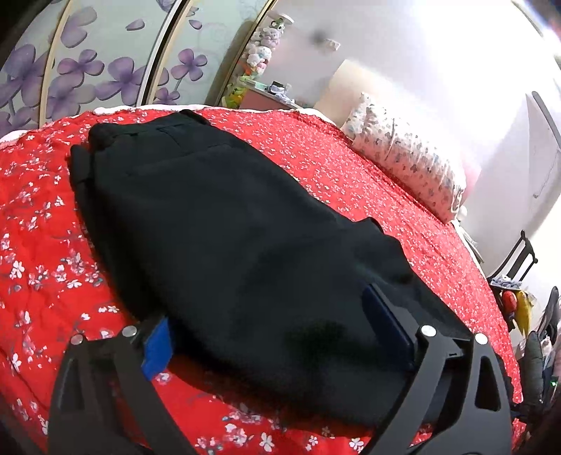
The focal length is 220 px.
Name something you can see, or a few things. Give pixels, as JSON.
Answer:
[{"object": "red floral bedspread", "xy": [39, 245]}]

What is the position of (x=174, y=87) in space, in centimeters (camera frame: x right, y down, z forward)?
(-76.5, -104.1, 118.4)

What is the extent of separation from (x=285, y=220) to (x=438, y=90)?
1.965 m

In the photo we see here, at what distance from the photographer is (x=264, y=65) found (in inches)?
55.85

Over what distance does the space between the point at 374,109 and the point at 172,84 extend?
135.1cm

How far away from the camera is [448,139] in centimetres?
125.7

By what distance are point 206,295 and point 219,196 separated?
72mm

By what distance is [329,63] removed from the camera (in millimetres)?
1334

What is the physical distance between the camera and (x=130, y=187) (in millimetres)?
105

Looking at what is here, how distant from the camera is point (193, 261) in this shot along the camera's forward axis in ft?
0.333

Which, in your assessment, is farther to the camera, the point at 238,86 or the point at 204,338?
the point at 238,86

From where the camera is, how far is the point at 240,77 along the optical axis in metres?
1.410

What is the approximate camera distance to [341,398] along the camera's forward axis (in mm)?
85

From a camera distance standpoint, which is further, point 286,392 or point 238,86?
point 238,86

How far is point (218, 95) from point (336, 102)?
102.8 cm

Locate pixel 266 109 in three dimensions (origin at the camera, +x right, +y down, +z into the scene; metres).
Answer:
(-0.093, -0.849, 1.355)

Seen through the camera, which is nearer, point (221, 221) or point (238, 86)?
point (221, 221)

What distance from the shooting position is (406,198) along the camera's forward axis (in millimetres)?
785
